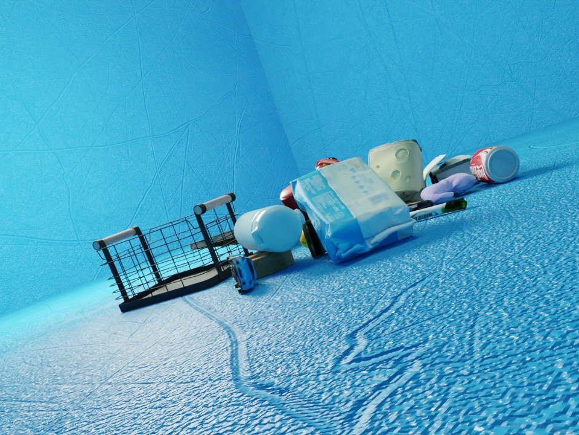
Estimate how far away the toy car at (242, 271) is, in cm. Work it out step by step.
Edges: (237, 254), (248, 291)
True size across the view ≈ 5.2 cm
Size in the image = √((248 - 237)² + (291 - 254)²) = 39 px
Focal length ≈ 550 px
Depth = focal length · true size / size in the image = 550 · 5.2 / 39 = 73.3 cm
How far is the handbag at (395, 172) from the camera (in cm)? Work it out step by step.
Edges: (406, 139), (406, 202)
True size across the view ≈ 12.5 cm
Size in the image = 202 - 139 = 63 px
Depth = focal length · true size / size in the image = 550 · 12.5 / 63 = 109.1 cm
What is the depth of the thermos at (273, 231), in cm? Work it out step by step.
Edges: (233, 228), (302, 228)
True size across the view ≈ 10.3 cm
Size in the image = 302 - 233 = 69 px
Depth = focal length · true size / size in the image = 550 · 10.3 / 69 = 82.1 cm
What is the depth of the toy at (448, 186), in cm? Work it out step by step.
Edges: (424, 200), (475, 176)
True size across the view ≈ 9.9 cm
Size in the image = √((475 - 424)² + (200 - 176)²) = 56 px
Depth = focal length · true size / size in the image = 550 · 9.9 / 56 = 97.2 cm
